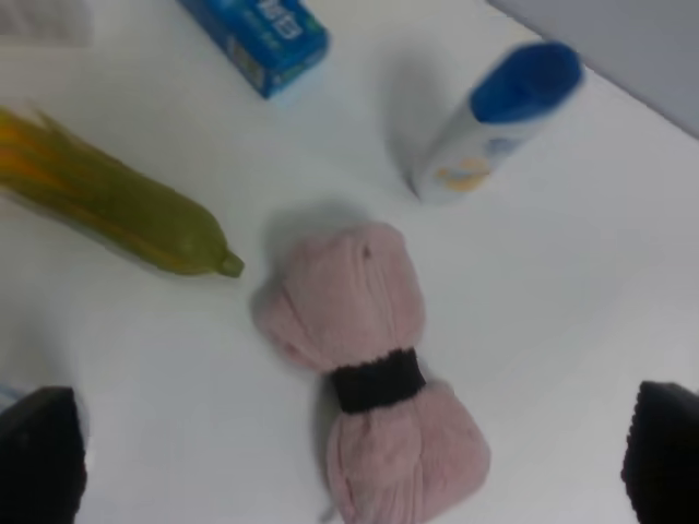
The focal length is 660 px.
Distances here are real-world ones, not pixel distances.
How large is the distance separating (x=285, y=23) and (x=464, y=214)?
195 mm

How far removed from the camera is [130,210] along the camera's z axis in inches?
16.20

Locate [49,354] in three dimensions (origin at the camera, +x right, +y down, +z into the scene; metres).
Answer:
(-0.188, 0.056, 0.420)

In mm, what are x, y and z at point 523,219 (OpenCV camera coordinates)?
(142, -37, 530)

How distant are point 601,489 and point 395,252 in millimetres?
250

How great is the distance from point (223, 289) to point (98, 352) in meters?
0.09

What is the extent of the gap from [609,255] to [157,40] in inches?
15.37

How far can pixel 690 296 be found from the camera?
0.55m

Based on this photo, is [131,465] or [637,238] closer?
[131,465]

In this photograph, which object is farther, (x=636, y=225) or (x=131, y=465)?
(x=636, y=225)

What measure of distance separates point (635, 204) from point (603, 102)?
0.309 feet

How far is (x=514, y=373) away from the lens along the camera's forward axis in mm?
497

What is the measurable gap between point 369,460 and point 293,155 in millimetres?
227

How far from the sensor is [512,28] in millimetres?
565

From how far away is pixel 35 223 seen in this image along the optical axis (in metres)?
0.44

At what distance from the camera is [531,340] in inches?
19.96

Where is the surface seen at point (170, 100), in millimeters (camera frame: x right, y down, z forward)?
(-127, -119, 477)

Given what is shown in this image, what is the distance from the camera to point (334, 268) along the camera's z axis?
389 mm

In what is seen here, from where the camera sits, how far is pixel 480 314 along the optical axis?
1.643 ft

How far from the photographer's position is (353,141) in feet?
1.66
